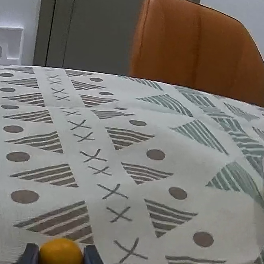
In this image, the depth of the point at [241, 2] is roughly 135.5 cm.
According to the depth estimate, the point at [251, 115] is 50.3 cm from the camera.
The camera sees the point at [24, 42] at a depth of 148.9 cm.
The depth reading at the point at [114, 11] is 156.7 cm.
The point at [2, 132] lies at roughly 24.6 cm from the camera.
